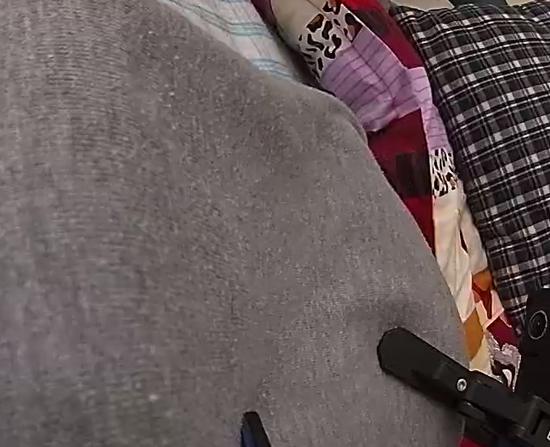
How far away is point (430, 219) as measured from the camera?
0.338 m

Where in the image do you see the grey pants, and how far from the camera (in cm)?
[161, 275], 7.6 cm

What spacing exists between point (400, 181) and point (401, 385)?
0.621ft

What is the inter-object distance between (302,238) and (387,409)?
0.252 ft

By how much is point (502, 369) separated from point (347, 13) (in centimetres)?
41.6

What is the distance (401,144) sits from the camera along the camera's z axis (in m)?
0.350

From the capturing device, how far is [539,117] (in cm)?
57.5

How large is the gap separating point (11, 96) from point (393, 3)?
69.1 centimetres

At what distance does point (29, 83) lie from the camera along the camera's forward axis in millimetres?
61

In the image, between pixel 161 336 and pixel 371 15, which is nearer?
pixel 161 336

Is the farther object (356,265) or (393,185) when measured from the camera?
(393,185)

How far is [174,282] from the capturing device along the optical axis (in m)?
0.079

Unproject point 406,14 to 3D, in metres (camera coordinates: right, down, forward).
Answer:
(0.189, -0.282, 0.620)

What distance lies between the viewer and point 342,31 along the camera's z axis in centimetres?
34.7

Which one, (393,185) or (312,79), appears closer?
(393,185)

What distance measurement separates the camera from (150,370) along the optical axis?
0.068 m

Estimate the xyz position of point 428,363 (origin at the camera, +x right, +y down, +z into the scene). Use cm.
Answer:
(6.3, 5.2, 18.8)

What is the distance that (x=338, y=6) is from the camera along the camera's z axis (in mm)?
341
